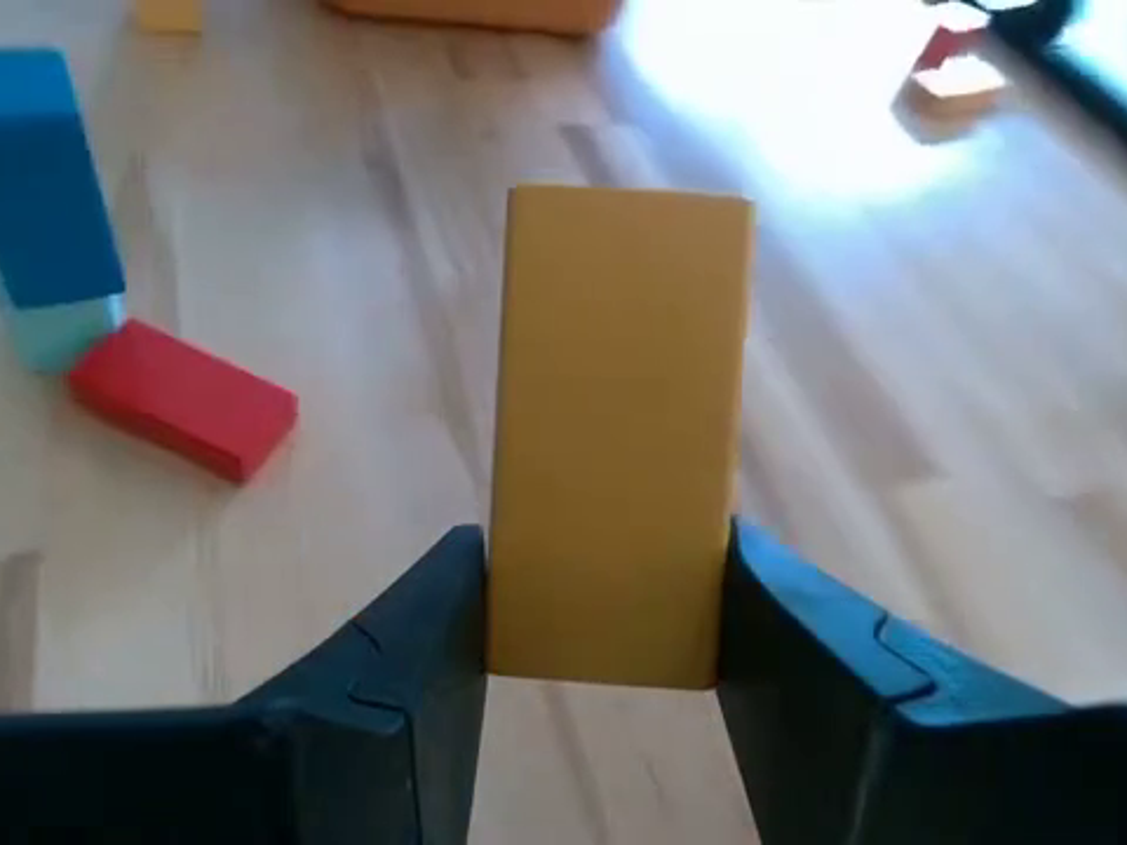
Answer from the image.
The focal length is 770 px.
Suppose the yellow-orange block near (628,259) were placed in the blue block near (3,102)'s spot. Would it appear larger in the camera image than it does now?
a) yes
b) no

b)

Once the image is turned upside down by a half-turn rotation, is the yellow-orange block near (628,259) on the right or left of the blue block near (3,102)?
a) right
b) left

b)

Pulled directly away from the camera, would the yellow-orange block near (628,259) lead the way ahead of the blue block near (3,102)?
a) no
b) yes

a)

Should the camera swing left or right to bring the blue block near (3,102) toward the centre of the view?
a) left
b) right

a)

